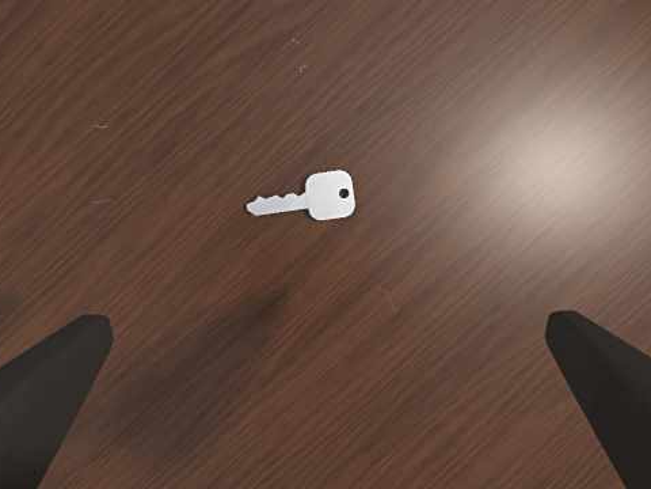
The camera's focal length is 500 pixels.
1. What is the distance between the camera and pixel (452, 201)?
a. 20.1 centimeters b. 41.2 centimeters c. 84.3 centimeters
a
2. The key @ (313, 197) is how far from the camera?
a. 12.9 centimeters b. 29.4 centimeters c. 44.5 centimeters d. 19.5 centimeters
d
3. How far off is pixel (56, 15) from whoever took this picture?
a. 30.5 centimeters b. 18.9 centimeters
b
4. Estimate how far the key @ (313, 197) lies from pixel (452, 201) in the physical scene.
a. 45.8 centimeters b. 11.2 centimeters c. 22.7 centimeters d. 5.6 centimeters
d
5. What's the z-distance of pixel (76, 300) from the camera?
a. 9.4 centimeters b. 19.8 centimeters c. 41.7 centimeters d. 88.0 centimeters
b
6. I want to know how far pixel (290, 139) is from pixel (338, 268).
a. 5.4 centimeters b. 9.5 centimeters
a
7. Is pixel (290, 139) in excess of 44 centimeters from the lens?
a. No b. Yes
a
